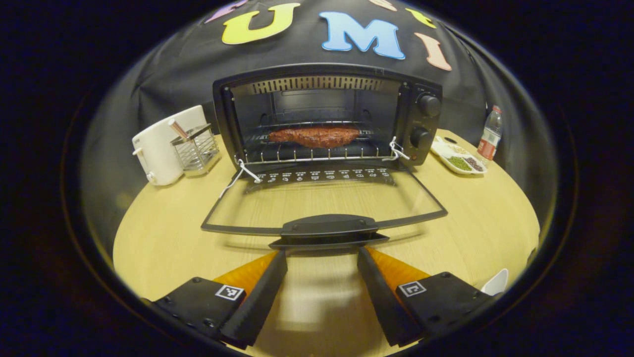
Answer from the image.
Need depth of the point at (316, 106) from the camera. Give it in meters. The depth is 0.456 m.
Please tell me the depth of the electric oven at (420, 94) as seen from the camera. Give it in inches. Estimated at 6.7 in.
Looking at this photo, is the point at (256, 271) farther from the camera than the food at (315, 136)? Nope.
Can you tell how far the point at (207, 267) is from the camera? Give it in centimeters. I'd say 13.9 cm.
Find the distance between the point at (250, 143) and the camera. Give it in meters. Looks like 0.281 m.
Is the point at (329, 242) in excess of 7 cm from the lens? Yep.
